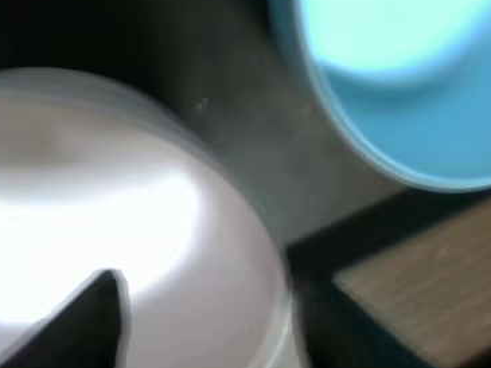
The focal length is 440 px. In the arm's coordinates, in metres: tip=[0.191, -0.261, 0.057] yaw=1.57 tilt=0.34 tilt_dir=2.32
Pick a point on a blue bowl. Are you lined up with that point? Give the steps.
Blue bowl: at (458, 130)
Where the gripper would land: (161, 199)
Offset right in the picture ≈ 0.095 m
Offset up in the picture ≈ 0.025 m
Picture right, in the arm's axes = (cos(yaw), sin(yaw)) = (cos(1.57), sin(1.57)) = (0.001, 1.000)
Picture up, in the arm's axes = (-sin(yaw), cos(yaw)) = (-1.000, 0.001)
Move = offset right × picture right + offset up × picture up = 0.095 × (0.001, 1.000) + 0.025 × (-1.000, 0.001) = (-0.025, 0.095) m
Target = tip + move = (0.191, -0.261) + (-0.025, 0.095) = (0.166, -0.166) m
Length of the move = √((-0.025)² + 0.095²) = 0.098 m
Lined up (within 0.02 m)? 0.098 ≥ 0.02, so no
